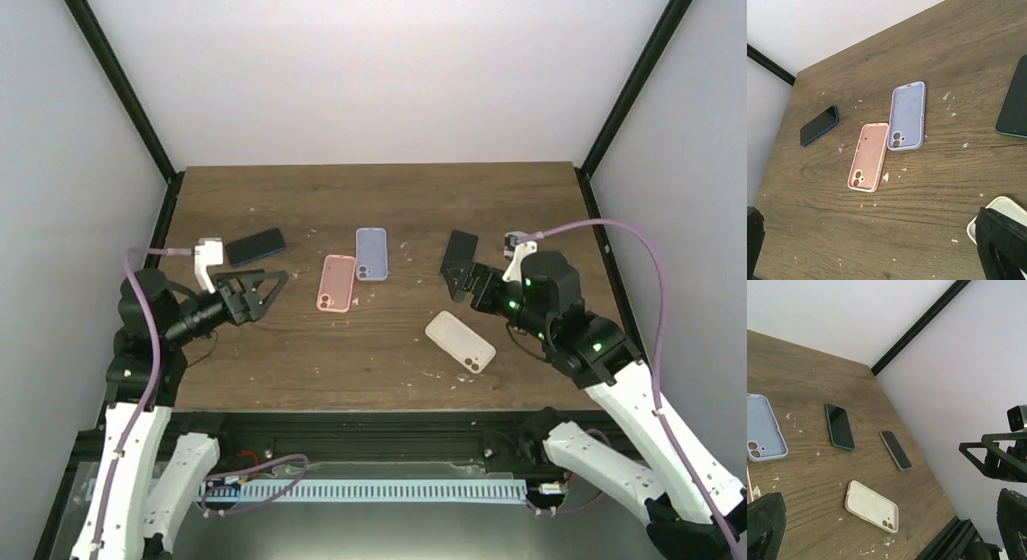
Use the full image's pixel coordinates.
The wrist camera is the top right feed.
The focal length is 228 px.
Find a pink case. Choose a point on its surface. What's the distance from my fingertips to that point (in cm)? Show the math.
Where the fingertips would meet: at (869, 222), depth ≈ 9.5 cm
Pink case: at (867, 158), depth ≈ 50.0 cm
Forward = object depth - fingertip depth = 50.0 - 9.5 = 40.5 cm
Right of the fingertips ≈ 0.4 cm
Down from the fingertips ≈ 0.6 cm
Straight-line distance = √(forward² + right² + down²) = √(40.5² + 0.4² + 0.6²) = 40.5 cm
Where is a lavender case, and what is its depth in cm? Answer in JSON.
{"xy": [907, 116], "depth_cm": 47.5}
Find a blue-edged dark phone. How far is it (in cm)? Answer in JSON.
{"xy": [820, 125], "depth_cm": 65.5}
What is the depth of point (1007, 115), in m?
0.35
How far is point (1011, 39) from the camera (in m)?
0.40
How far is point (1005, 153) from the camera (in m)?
0.34
